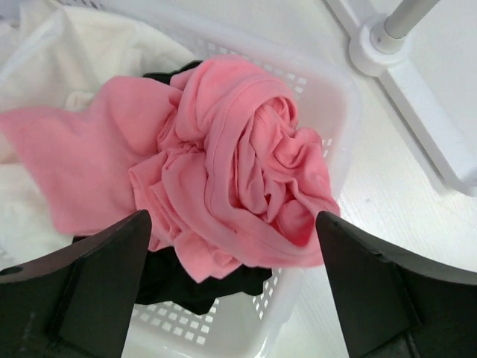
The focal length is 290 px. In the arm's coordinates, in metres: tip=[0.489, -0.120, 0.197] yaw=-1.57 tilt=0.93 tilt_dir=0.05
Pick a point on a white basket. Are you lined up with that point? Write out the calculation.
White basket: pixel (242, 324)
Spot straight below the gripper: (241, 214)
Offset right in the picture: about -0.001 m
Offset up in the picture: about -0.098 m
Picture right, in the arm's axes = (cos(yaw), sin(yaw)) = (cos(-1.57), sin(-1.57)) = (0.001, -1.000)
Picture up, in the arm's axes = (-sin(yaw), cos(yaw)) = (1.000, 0.001)
Move = offset right * picture right + offset up * picture up = -0.001 * (0.001, -1.000) + (-0.098) * (1.000, 0.001) = (-0.098, 0.001) m
Target = tip + move = (0.489, -0.120) + (-0.098, 0.001) = (0.391, -0.119) m
Length of the move = sqrt((-0.098)^2 + 0.001^2) = 0.098 m
Lined up (within 0.02 m)? 0.098 >= 0.02, so no
